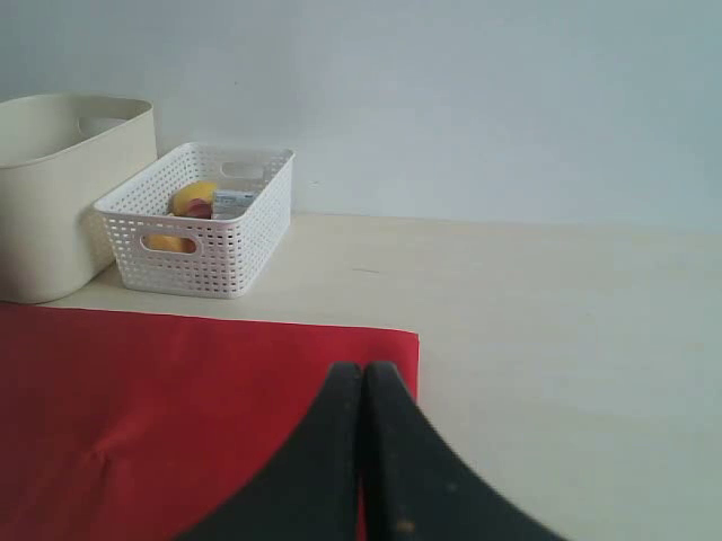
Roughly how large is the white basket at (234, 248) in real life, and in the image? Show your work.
Physical size ≈ 20.9 cm
Edge pixels: (98, 211), (287, 226)
Apparent size = sqrt((287 - 98)^2 + (226 - 211)^2) = 190 px
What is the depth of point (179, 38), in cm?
63.6
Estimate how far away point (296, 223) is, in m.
0.696
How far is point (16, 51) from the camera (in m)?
0.668
